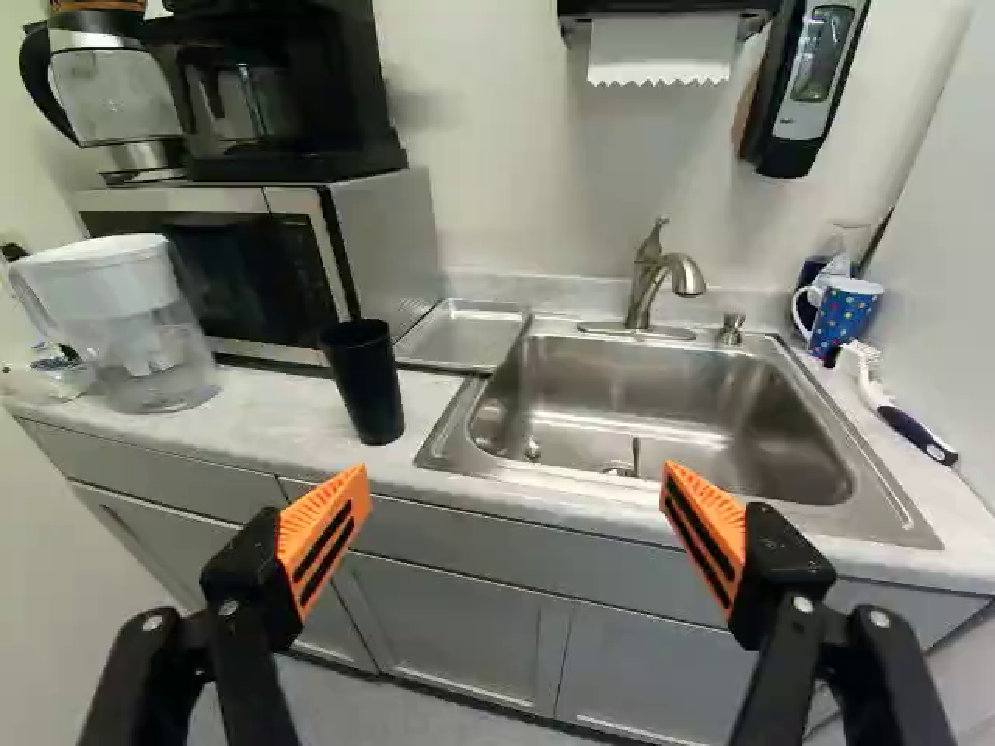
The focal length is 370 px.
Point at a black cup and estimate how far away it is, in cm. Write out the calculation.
Location: (366, 390)
Edge pixels: (351, 323), (382, 445)
Size in pixels = √((382 − 351)² + (445 − 323)²) = 126 px
True size ≈ 17.9 cm
Distance = focal length × true size / size in pixels = 370 × 17.9 / 126 = 52.6 cm
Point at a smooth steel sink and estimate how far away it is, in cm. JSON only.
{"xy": [653, 407], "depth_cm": 86.8}
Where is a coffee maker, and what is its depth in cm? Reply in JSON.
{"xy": [272, 86], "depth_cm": 57.2}
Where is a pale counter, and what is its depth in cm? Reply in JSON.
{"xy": [282, 434], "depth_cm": 56.9}
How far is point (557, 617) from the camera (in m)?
0.617
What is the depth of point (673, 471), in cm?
16.7
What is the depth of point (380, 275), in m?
0.670
